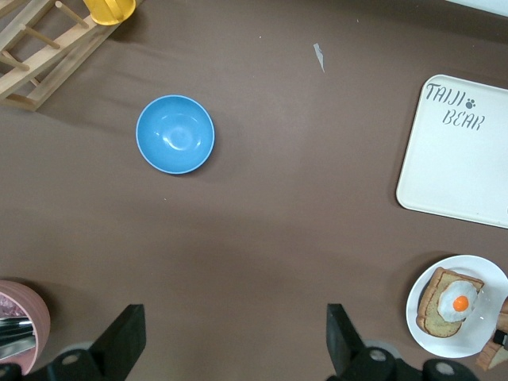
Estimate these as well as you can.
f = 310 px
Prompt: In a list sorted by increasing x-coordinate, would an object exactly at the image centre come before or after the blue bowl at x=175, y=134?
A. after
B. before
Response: A

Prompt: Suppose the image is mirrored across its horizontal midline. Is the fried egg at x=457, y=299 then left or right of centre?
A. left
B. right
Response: B

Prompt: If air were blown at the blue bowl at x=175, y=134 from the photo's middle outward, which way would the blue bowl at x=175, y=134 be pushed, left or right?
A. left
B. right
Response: A

